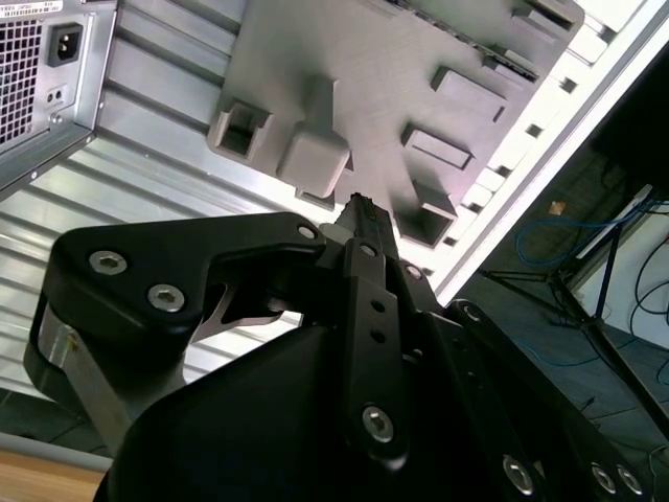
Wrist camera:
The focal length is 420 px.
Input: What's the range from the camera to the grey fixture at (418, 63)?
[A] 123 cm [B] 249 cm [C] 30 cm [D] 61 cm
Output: [C] 30 cm
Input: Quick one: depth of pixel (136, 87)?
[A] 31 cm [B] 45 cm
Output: [A] 31 cm
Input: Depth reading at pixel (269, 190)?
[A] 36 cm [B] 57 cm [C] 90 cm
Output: [A] 36 cm
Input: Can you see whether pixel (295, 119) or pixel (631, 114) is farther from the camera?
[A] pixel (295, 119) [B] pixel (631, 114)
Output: [B] pixel (631, 114)
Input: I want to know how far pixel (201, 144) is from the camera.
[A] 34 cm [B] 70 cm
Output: [A] 34 cm
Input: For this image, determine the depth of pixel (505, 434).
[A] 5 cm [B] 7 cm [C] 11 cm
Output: [B] 7 cm
